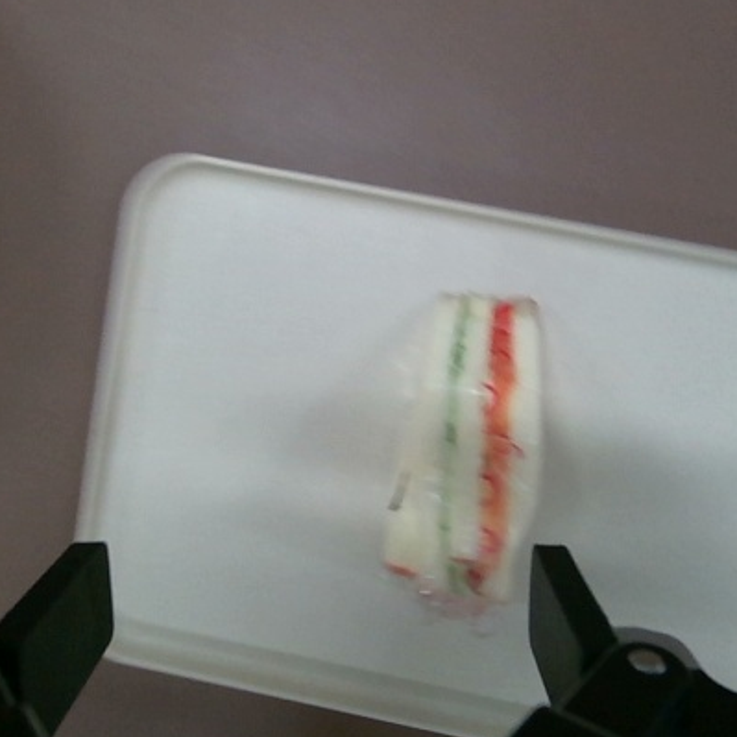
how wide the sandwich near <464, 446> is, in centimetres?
6.1 centimetres
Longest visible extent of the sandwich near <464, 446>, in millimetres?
142 millimetres
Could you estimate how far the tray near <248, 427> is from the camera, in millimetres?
368 millimetres
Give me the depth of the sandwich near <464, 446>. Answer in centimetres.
30.4 centimetres
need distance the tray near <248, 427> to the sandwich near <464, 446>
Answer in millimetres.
122 millimetres
